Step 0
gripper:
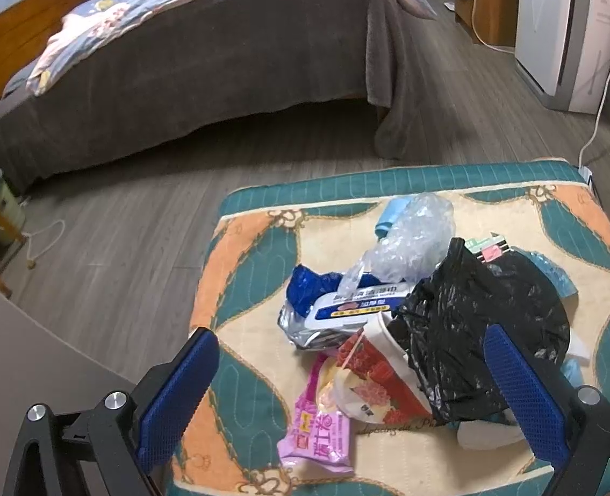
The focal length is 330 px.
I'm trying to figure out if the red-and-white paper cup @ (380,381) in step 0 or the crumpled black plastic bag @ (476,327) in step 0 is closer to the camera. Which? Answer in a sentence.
When the red-and-white paper cup @ (380,381) in step 0 and the crumpled black plastic bag @ (476,327) in step 0 are compared by distance to the camera, the closer is the crumpled black plastic bag.
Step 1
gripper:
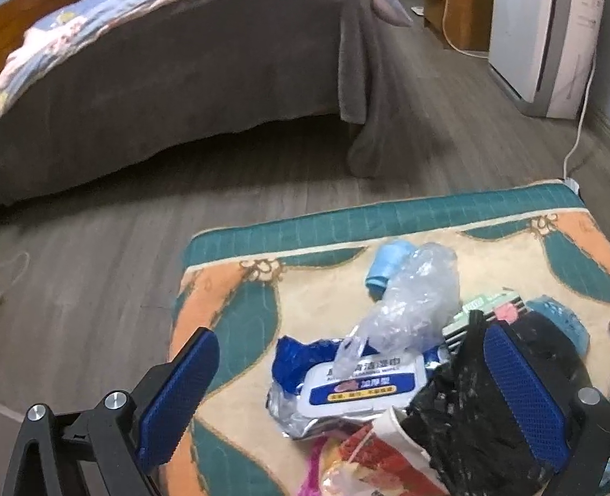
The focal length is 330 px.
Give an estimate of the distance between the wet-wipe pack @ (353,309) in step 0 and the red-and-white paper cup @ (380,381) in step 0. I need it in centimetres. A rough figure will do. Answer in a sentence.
The estimated distance from the red-and-white paper cup @ (380,381) in step 0 to the wet-wipe pack @ (353,309) in step 0 is 7 cm.
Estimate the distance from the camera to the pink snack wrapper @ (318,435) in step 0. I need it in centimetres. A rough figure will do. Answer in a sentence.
Relative to the camera, the pink snack wrapper @ (318,435) in step 0 sits at a depth of 24 cm.
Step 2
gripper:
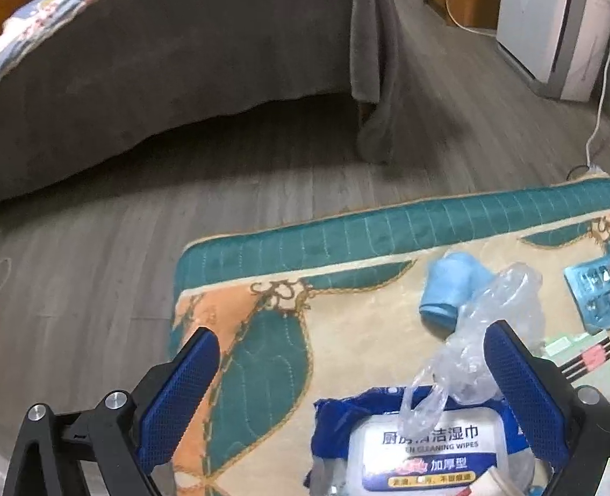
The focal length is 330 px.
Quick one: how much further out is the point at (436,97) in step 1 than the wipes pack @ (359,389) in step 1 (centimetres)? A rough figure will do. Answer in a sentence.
The distance from the camera to the point at (436,97) in step 1 exceeds that to the wipes pack @ (359,389) in step 1 by 75 cm.
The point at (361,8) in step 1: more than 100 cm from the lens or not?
no
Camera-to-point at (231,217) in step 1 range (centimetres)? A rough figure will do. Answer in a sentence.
The point at (231,217) in step 1 has a depth from the camera of 76 cm.
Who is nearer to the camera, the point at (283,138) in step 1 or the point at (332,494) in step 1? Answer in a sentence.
Of the point at (283,138) in step 1 and the point at (332,494) in step 1, the shallower in depth is the point at (332,494) in step 1.
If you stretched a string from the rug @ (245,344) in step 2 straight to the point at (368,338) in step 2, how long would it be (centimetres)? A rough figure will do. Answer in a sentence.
The distance of the rug @ (245,344) in step 2 from the point at (368,338) in step 2 is about 10 cm.
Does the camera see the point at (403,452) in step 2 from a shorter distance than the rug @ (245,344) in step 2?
yes
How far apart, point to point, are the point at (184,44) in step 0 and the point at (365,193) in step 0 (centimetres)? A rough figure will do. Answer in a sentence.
The distance from the point at (184,44) in step 0 to the point at (365,193) in step 0 is 67 cm.
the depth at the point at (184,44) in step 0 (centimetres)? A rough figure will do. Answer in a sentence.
In camera coordinates, the point at (184,44) in step 0 has a depth of 70 cm.
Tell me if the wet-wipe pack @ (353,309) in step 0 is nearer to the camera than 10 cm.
no
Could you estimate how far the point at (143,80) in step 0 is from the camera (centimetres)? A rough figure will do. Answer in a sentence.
In camera coordinates, the point at (143,80) in step 0 has a depth of 79 cm.
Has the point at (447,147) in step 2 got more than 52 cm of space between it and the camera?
yes
